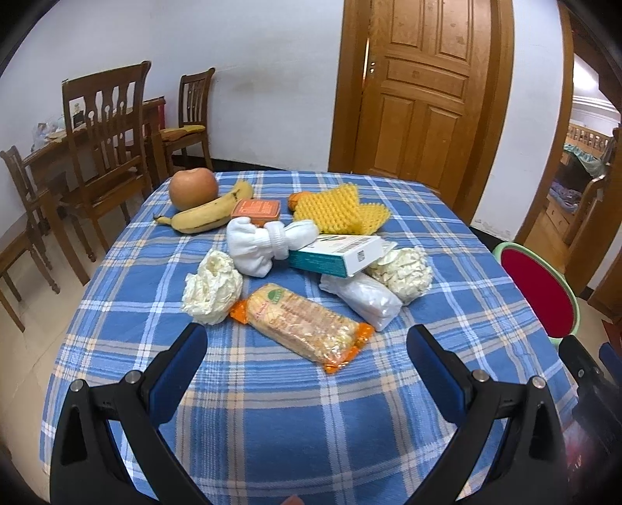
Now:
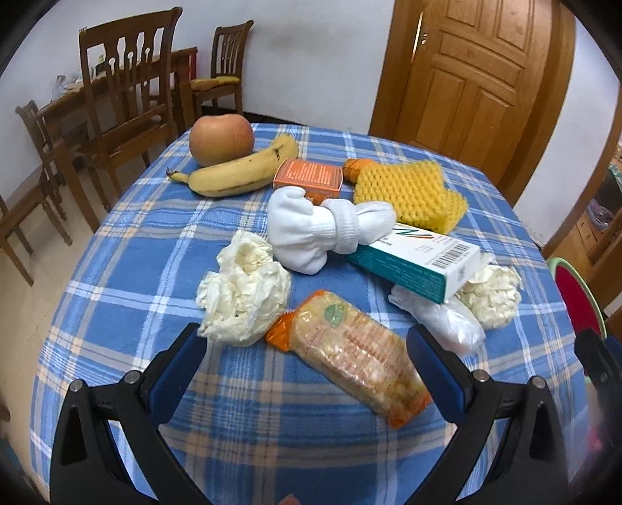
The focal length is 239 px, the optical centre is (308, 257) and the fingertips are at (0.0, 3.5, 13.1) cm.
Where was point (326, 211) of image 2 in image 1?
[264, 229]
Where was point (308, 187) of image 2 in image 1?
[255, 217]
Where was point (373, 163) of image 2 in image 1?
[306, 194]
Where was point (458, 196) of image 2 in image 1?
[380, 207]
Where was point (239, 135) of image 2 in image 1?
[206, 185]
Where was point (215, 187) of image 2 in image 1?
[191, 225]
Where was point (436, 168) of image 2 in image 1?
[352, 188]
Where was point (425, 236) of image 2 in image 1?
[340, 238]
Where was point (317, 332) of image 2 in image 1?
[263, 307]
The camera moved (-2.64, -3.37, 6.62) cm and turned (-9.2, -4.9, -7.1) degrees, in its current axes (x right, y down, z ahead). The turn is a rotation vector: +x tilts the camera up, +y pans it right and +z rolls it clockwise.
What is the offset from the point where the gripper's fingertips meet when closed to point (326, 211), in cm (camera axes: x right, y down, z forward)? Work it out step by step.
In image 1: (264, 229)
Lens distortion: small
Without the rotation = (264, 229) rotated by (9.2, 4.9, 7.1) degrees = (290, 185)
Shift in x = 290 − 326 = -36 px
Pixels from centre = 290 − 308 = -18 px
Depth = (focal length × move right − pixels from centre × move ahead) ÷ shift = (239 × (-2.64) − (-18) × 6.62) ÷ (-36) = (-630.96 − (-119.16)) ÷ (-36) = -511.8 ÷ (-36) = 14.2 cm
Right of the camera = (x − centre x) × depth ÷ focal length = (326 − 308) × 14.2 ÷ 239 = 1.1 cm
Down from the camera = (y − centre y) × depth ÷ focal length = (211 − 257) × 14.2 ÷ 239 = -2.7 cm
Offset = (right, down, depth) − fingertips = (1.1, -2.7, 14.2) − (0.0, 3.5, 13.1) = (1.1, -6.2, 1.1) cm
Between the fingers? no
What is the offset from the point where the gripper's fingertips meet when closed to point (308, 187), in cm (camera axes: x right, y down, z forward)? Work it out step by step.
In image 1: (255, 217)
Lens distortion: too large to triangulate
Depth by eye ≈ 16.3 cm
Right of the camera = (x − centre x) × depth ÷ focal length = (308 − 308) × 16.3 ÷ 239 = 0.0 cm
Down from the camera = (y − centre y) × depth ÷ focal length = (187 − 257) × 16.3 ÷ 239 = -4.8 cm
Offset = (right, down, depth) − fingertips = (0.0, -4.8, 16.3) − (0.0, 3.5, 13.1) = (0.0, -8.3, 3.2) cm
Between the fingers? no
